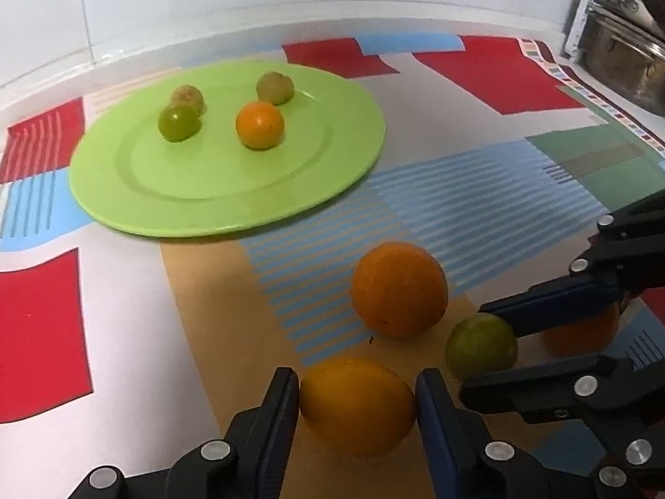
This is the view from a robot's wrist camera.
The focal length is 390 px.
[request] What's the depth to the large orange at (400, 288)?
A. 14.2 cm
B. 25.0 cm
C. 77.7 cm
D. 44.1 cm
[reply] A
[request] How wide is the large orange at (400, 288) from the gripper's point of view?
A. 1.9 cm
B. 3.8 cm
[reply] B
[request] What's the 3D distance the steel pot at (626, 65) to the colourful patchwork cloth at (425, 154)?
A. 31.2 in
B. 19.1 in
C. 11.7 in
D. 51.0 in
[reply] B
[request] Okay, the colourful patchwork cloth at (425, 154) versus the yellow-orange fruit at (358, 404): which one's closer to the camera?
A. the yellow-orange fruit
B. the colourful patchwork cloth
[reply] A
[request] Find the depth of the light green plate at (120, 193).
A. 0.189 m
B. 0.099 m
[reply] A
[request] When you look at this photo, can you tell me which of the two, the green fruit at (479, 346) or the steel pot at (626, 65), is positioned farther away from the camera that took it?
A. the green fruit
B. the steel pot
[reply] B
